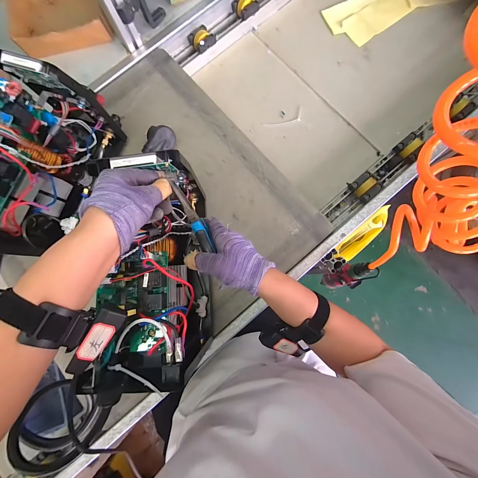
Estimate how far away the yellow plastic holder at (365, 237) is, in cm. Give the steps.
Endpoints: (334, 256), (389, 206)
Actual size ≈ 18.1 cm
Apparent size = √((389 − 334)² + (256 − 206)²) = 74 px
Focal length ≈ 230 px
Distance from the camera = focal length × actual size ÷ apparent size = 230 × 18.1 ÷ 74 = 56.3 cm
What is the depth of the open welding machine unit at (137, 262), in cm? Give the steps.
Endpoints: (168, 150), (142, 392)
Actual size ≈ 38.4 cm
Apparent size = √((168 − 142)² + (392 − 150)²) = 243 px
Distance from the camera = focal length × actual size ÷ apparent size = 230 × 38.4 ÷ 243 = 36.3 cm
